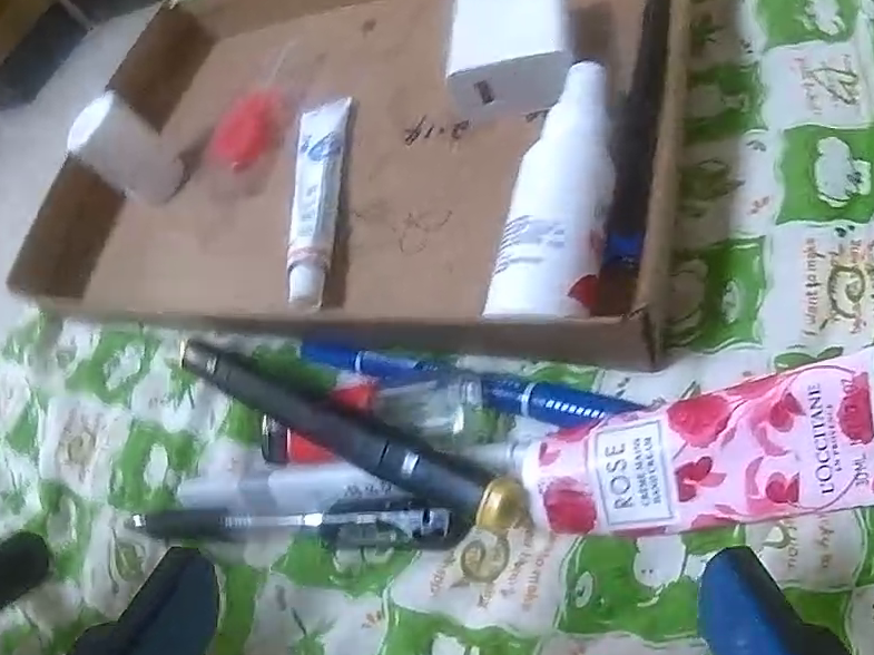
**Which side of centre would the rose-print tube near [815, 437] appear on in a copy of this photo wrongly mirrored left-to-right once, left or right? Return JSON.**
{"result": "left"}

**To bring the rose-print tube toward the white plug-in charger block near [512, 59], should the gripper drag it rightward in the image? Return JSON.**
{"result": "no"}

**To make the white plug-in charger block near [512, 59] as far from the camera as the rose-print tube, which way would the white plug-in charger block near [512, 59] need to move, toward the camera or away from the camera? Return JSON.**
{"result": "toward the camera"}

